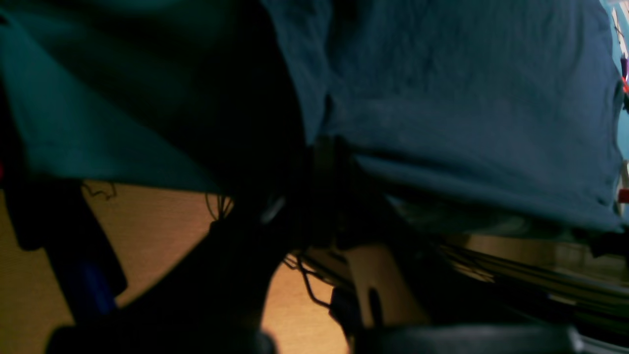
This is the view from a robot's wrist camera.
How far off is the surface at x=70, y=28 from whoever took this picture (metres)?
0.102 m.
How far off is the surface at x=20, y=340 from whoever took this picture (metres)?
0.651 m.
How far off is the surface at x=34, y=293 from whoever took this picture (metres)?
0.664 m.
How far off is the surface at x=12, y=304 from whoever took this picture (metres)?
0.641 m.
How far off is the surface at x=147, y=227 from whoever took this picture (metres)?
0.766 m.
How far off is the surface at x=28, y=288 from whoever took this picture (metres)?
0.656 m.
